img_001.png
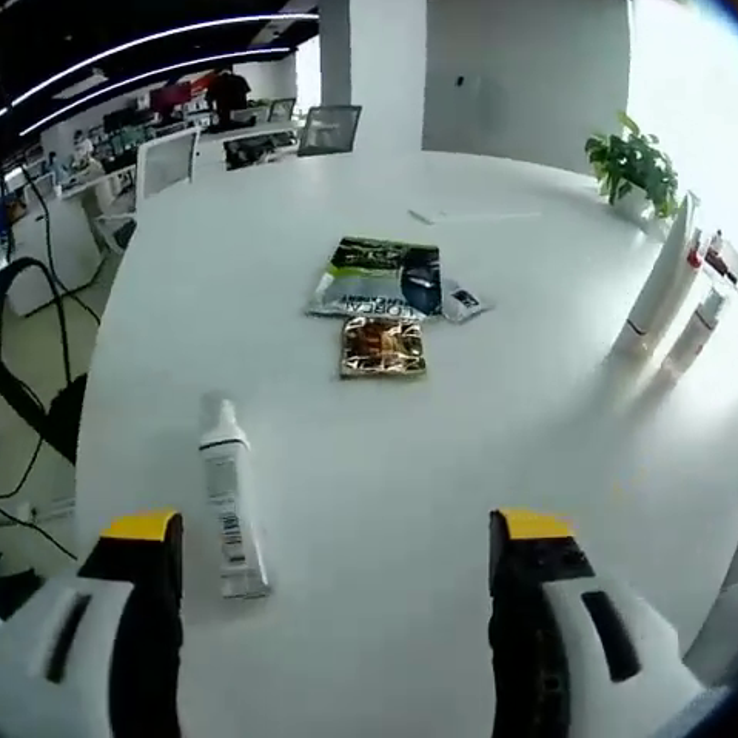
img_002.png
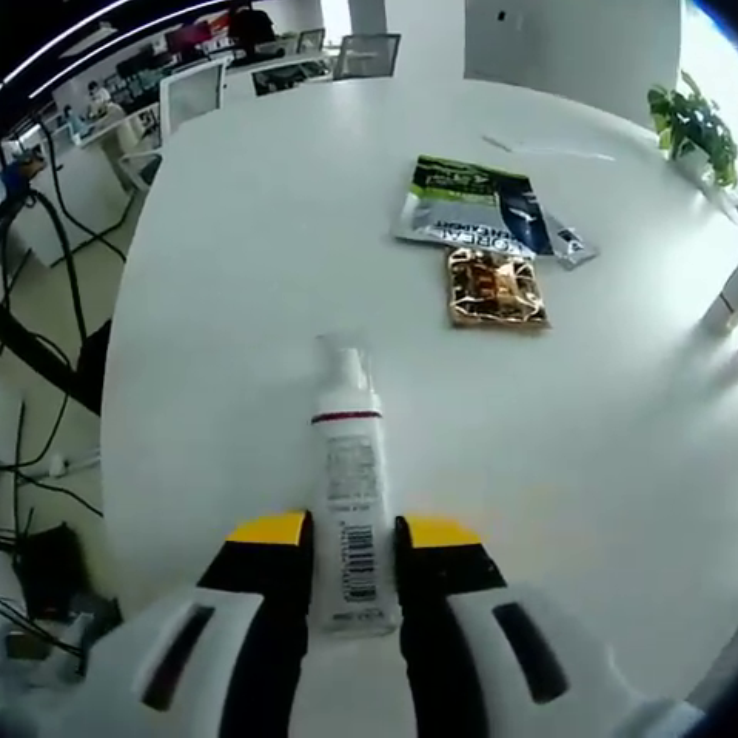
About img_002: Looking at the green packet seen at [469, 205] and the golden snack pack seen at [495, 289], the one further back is the green packet.
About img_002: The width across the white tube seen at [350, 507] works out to 1.0 in.
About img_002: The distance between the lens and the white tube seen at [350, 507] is 4.0 in.
